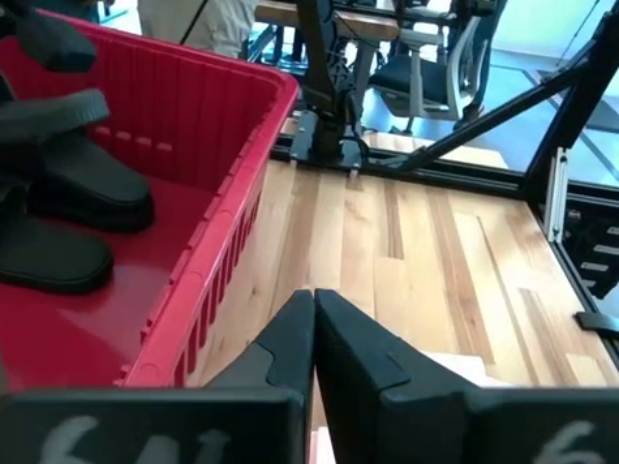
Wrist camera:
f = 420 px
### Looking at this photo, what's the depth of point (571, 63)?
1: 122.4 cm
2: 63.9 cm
2

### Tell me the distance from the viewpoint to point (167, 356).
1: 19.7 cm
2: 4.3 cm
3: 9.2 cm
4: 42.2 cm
1

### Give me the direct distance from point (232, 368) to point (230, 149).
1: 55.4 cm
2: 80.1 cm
1

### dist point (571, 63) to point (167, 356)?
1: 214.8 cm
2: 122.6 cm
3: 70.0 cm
3

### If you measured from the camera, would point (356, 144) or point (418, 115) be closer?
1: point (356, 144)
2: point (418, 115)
1

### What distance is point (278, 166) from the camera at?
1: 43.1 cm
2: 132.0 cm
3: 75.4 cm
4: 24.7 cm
3

